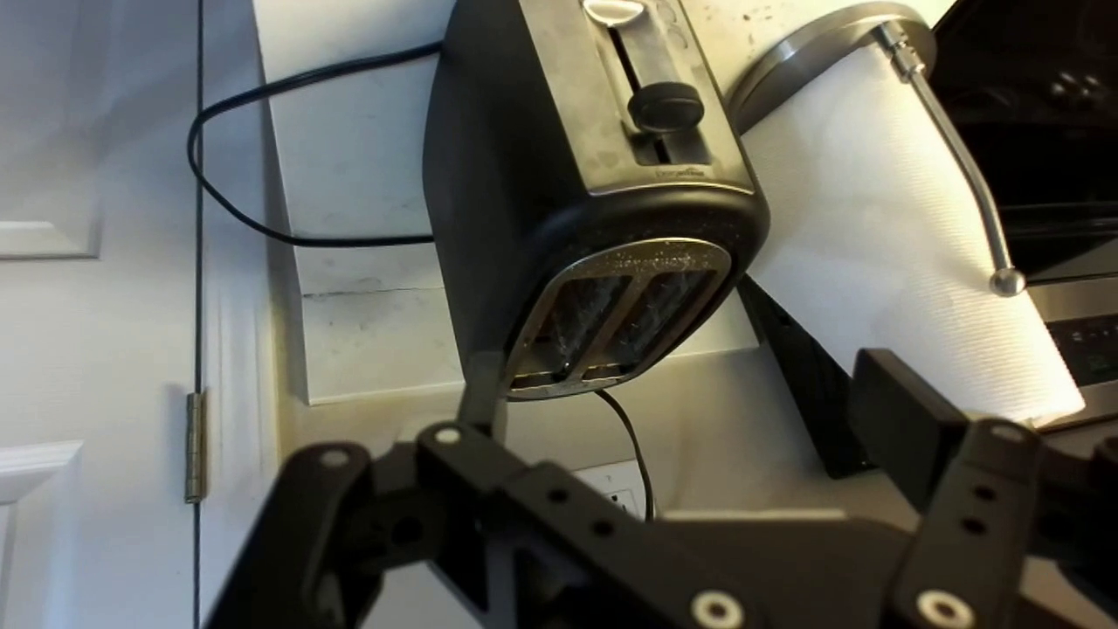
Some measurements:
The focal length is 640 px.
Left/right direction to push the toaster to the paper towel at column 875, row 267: right.
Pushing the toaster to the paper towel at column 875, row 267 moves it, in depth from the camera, farther
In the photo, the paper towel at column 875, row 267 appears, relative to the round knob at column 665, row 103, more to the right.
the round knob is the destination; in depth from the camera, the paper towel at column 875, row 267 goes closer
